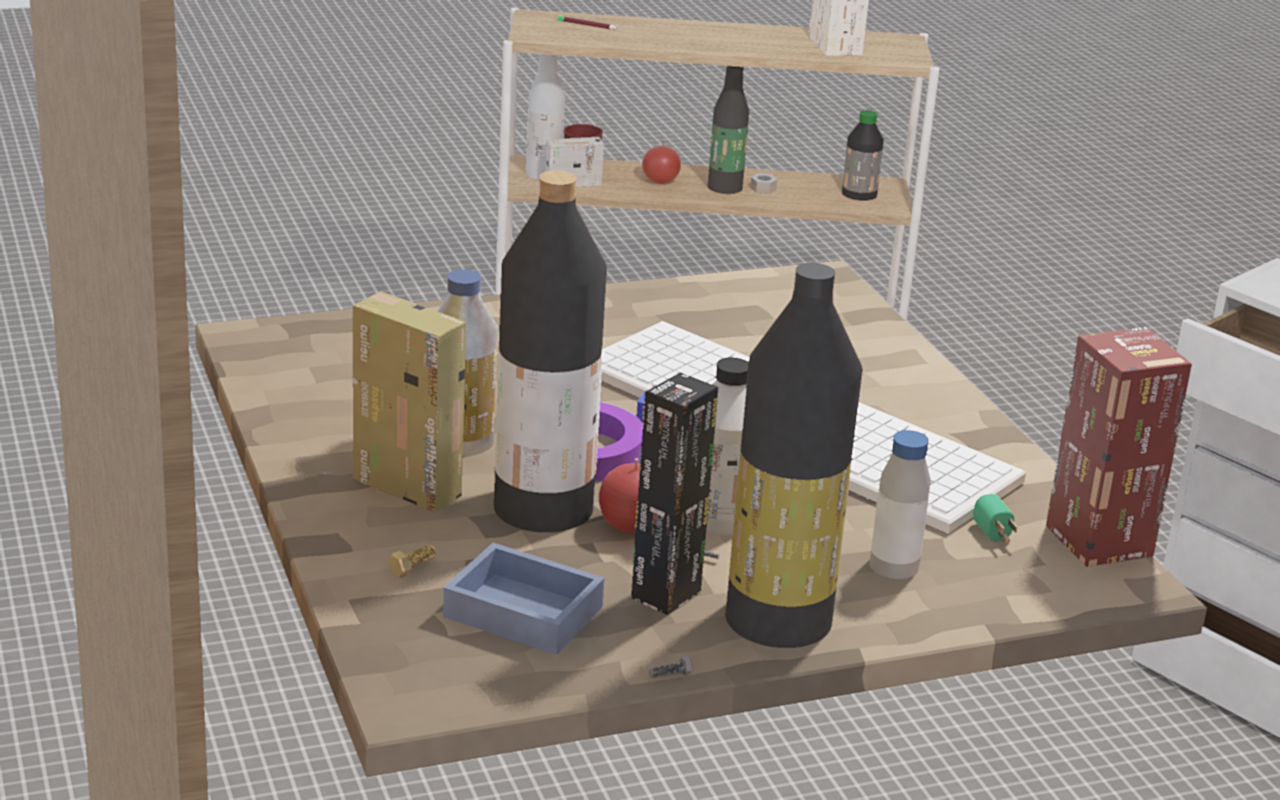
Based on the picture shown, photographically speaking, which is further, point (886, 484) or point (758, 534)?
point (886, 484)

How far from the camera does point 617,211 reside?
15.946 ft

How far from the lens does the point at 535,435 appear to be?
1807 mm

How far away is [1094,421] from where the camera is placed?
181.3 centimetres

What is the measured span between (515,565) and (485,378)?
230mm

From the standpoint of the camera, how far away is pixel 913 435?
5.851ft

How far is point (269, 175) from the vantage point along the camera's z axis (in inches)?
194.00

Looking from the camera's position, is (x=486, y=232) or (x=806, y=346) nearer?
(x=806, y=346)

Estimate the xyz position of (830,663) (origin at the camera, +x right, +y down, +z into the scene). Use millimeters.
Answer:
(151, 209, 1700)

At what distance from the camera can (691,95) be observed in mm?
5579

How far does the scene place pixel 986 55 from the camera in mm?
6018

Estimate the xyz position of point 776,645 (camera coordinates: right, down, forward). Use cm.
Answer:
(10.9, 19.6, 171.4)

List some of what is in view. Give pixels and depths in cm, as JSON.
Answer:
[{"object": "box", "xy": [673, 491], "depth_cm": 169.5}]

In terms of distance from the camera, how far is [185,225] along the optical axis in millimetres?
4648

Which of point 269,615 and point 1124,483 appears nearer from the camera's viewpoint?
point 1124,483

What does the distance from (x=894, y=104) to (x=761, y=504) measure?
13.379 feet

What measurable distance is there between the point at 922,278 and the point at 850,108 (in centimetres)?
105.7

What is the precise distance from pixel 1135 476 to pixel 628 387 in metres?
0.511
